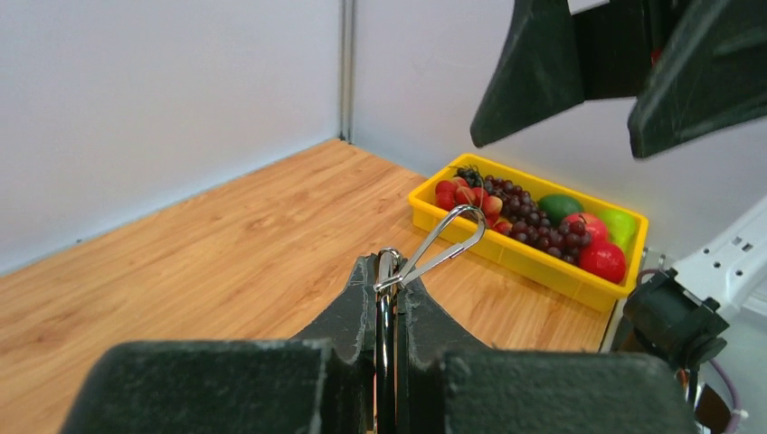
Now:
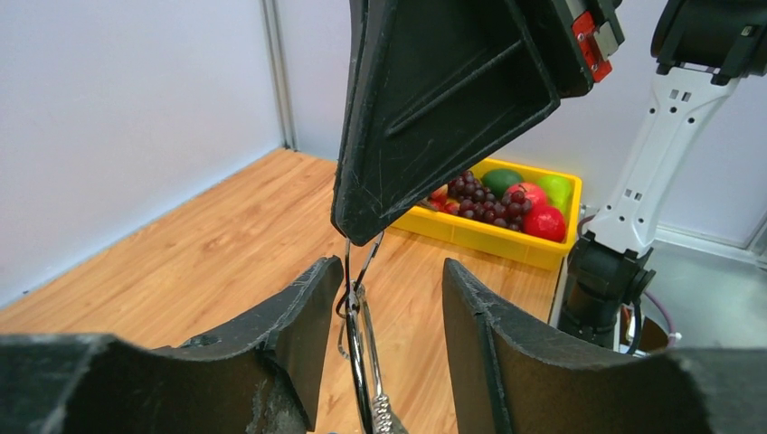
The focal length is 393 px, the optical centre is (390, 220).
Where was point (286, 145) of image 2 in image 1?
[341, 136]
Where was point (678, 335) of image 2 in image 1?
[744, 414]
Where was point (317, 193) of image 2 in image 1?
[367, 189]
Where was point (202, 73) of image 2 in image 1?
[273, 54]
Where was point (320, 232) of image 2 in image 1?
[363, 230]
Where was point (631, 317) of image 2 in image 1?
[687, 383]
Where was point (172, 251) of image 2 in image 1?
[217, 225]
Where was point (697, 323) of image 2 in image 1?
[764, 404]
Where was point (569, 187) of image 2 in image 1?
[633, 226]
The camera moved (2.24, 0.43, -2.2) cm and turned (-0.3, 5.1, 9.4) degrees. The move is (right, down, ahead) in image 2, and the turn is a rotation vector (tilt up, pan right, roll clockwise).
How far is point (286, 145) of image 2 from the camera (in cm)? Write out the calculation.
In image 1: (341, 136)
Lens distortion: small
Without the rotation = (341, 136) rotated by (0.3, -5.1, -9.4) degrees = (291, 145)
Parallax in x = 291 - 286 = 5 px, too small to triangulate
Estimated depth ~ 105.2 cm
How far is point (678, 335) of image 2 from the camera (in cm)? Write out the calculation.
In image 1: (744, 414)
Lens distortion: small
Without the rotation = (744, 414) rotated by (0.3, -5.1, -9.4) degrees = (709, 344)
Parallax in x = 709 - 678 = 31 px
Pixels from centre = 709 - 390 = 319 px
Depth = (focal length * move right - pixels from centre * move ahead) / parallax = (393 * 2.24 - 319 * (-2.2)) / 31 = (880.32 - (-701.8)) / 31 = 1582.12 / 31 = 51.0 cm
